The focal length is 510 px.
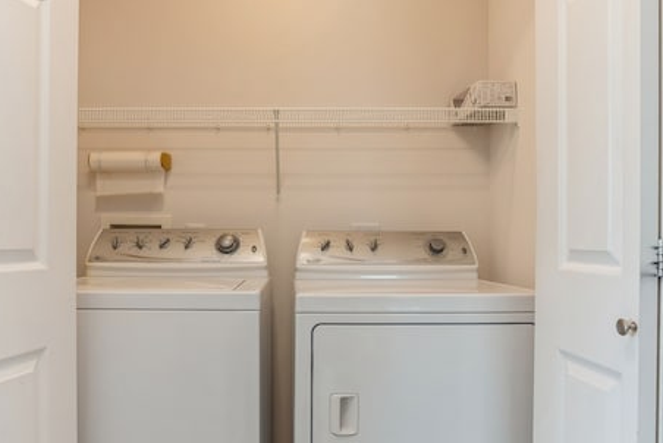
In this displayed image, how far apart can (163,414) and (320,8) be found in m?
1.75

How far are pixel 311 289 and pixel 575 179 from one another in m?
0.88

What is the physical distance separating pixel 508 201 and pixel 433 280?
0.46 metres

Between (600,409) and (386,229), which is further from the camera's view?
(386,229)

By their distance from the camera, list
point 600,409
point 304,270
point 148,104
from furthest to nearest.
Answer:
point 148,104 > point 304,270 > point 600,409

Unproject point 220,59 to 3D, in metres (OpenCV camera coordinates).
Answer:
(-0.49, -0.73, 2.31)

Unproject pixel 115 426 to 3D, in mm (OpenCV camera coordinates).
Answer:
(-616, 585, 1505)

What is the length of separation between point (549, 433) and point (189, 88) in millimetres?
1946

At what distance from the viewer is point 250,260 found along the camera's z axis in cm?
205

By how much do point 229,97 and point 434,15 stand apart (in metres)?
1.00

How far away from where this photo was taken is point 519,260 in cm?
190

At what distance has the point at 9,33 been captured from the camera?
1155 mm

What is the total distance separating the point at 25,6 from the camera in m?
1.20

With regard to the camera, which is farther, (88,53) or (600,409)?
(88,53)

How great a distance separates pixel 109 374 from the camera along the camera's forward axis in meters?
1.50

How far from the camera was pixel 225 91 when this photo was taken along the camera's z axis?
7.58 ft

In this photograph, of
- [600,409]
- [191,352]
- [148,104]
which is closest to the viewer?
[600,409]

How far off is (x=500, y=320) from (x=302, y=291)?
608 millimetres

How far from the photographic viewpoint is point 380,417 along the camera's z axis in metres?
1.48

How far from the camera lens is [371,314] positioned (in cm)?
149

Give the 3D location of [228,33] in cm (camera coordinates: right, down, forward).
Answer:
(-46, -84, 230)

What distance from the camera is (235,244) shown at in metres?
2.09

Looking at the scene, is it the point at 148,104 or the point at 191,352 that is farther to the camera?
the point at 148,104
